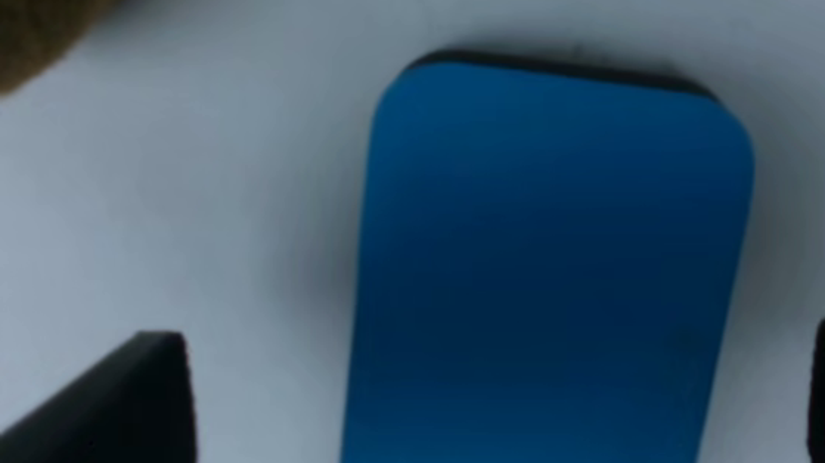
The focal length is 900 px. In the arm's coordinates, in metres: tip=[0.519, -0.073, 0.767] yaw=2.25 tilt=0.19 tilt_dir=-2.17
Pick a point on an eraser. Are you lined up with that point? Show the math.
Eraser: at (546, 274)
Spot straight below the gripper: (494, 306)
Offset right in the image ~ 0.008 m
Offset up in the image ~ 0.005 m
Image right, in the arm's axes = (cos(yaw), sin(yaw)) = (cos(2.25), sin(2.25)) = (-0.628, 0.778)
Image up, in the arm's axes = (-sin(yaw), cos(yaw)) = (-0.778, -0.628)
Move = offset right * image right + offset up * image up = 0.008 * (-0.628, 0.778) + 0.005 * (-0.778, -0.628) = (-0.009, 0.003) m
Target = tip + move = (0.519, -0.073) + (-0.009, 0.003) = (0.510, -0.070) m
Distance to move = sqrt((-0.009)**2 + 0.003**2) = 0.009 m
Lined up (within 0.02 m)? 0.009 < 0.02, so yes
